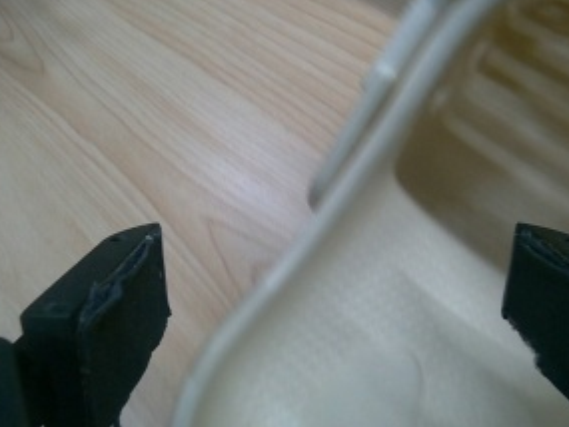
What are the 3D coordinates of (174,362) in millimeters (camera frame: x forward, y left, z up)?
(153, 39, -53)

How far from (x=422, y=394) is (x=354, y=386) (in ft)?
0.072

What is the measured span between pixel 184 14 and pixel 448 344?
219mm

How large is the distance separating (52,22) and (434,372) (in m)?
0.275

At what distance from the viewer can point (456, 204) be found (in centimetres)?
17.0

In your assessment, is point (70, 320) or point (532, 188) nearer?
point (70, 320)

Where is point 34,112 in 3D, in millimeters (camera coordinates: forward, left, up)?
(223, 126, 51)

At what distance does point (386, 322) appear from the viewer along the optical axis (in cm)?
15.1

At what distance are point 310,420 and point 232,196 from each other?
92mm

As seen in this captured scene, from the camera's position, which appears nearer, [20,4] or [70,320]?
[70,320]

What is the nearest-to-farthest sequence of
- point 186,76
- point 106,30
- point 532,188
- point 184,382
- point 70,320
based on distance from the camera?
point 70,320, point 184,382, point 532,188, point 186,76, point 106,30

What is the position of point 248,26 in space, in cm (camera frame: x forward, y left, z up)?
(23.7, 1.9, 10.1)

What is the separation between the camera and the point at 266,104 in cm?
20.7

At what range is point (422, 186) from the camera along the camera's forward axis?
176 mm

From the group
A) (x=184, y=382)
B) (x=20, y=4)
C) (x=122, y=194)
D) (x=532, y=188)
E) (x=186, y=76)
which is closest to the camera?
(x=184, y=382)

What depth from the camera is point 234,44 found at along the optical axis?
0.758 ft

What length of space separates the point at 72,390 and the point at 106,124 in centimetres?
17.3

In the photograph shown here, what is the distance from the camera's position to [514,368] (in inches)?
5.46

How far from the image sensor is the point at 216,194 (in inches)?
7.31

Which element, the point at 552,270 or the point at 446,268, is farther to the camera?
the point at 446,268

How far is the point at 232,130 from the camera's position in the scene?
202 millimetres

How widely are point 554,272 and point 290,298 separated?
9.9 centimetres

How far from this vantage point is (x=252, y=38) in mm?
232
